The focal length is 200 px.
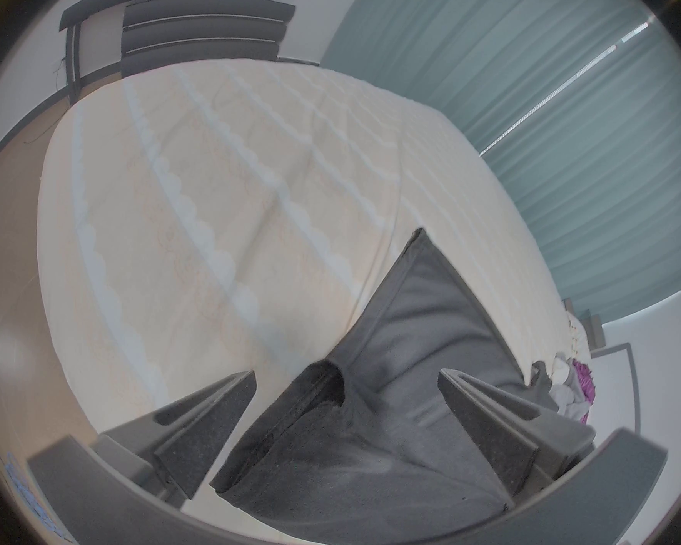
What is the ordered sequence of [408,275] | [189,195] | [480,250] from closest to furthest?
[189,195] → [408,275] → [480,250]

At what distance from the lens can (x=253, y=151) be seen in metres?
0.172

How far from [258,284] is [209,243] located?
0.150 ft

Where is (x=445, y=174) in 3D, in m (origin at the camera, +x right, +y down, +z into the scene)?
(0.227, -0.214, 0.378)

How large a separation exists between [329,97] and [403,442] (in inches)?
19.03

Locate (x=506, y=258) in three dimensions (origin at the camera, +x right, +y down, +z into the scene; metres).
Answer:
(0.397, -0.037, 0.390)

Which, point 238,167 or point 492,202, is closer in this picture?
point 238,167

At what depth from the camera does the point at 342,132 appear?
25.6 cm

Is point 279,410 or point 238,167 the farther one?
point 238,167

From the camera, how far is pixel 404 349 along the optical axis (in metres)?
0.158

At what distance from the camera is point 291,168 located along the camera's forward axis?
0.184 m

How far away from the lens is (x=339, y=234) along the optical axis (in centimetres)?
17.9

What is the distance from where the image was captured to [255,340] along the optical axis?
119 mm

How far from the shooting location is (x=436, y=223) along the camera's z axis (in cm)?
27.0

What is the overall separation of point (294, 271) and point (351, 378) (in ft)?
0.287

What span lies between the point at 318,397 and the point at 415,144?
472mm

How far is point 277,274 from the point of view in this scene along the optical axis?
0.141 m

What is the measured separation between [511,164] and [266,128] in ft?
4.938

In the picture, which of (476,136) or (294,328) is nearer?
(294,328)

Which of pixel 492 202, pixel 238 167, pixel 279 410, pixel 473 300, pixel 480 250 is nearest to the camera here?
pixel 279 410

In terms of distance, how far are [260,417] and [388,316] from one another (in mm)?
122

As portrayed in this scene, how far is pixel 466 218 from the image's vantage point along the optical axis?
13.30 inches

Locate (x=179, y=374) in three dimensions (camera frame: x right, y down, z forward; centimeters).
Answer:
(-9.5, 5.9, 9.0)
